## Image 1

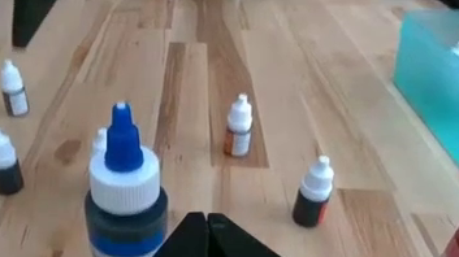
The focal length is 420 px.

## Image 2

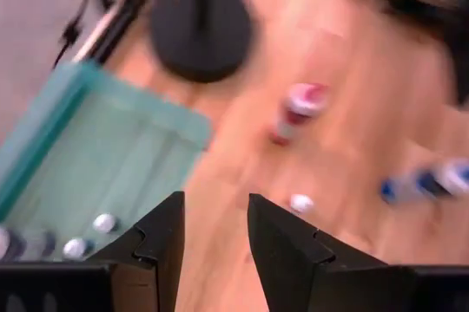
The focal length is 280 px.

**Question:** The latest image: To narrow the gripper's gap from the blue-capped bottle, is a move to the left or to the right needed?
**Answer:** right

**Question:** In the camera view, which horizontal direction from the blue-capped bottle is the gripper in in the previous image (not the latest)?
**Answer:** right

